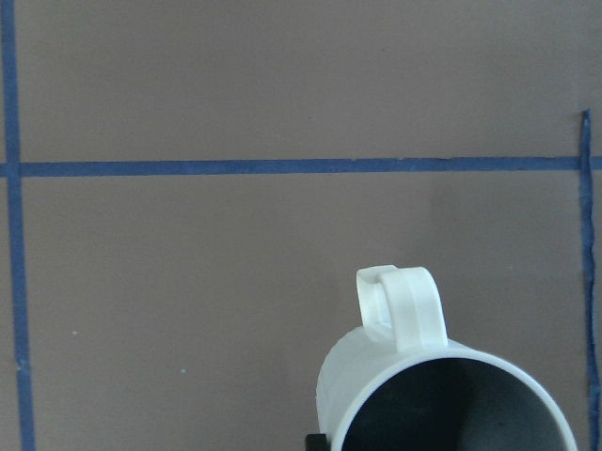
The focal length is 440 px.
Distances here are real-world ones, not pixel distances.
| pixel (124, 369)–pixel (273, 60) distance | 230 mm |
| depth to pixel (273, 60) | 303 mm |
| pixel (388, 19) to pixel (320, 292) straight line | 196 mm |
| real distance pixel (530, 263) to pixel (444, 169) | 84 mm |
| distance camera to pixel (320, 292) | 290 mm |
